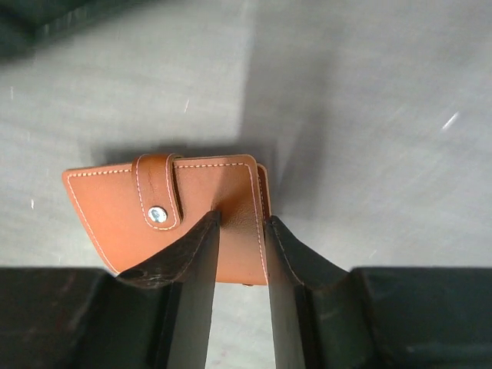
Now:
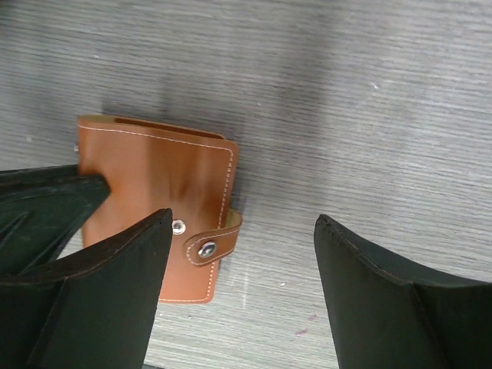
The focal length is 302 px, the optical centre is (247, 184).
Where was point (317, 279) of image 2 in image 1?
[220, 329]
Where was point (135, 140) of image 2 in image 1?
moved
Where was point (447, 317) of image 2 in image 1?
on the gripper
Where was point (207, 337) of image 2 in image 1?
hidden
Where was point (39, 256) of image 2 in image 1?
moved
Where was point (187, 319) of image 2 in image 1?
hidden
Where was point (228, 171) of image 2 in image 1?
moved
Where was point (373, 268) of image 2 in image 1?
on the gripper
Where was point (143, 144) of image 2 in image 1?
moved
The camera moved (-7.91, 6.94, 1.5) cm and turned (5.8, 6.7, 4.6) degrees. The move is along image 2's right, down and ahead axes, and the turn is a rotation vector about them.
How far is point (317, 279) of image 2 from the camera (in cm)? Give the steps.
Match in image 1: (220, 329)
Lens distortion: small
Corrected for the turn = (220, 329) rotated by (-5.8, -6.7, -4.6) degrees = (195, 375)
Shift in x = 195 - 317 = -122 px
Pixels from centre = 195 - 247 = -52 px
Depth = (focal length · move right - pixels from centre · move ahead) / shift = (302 · (-7.91) - (-52) · 1.5) / (-122) = (-2388.82 - (-78)) / (-122) = -2310.82 / (-122) = 18.9 cm
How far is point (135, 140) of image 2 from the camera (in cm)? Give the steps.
Match in image 1: it moved, so can't triangulate
Depth by eye ≈ 14.3 cm
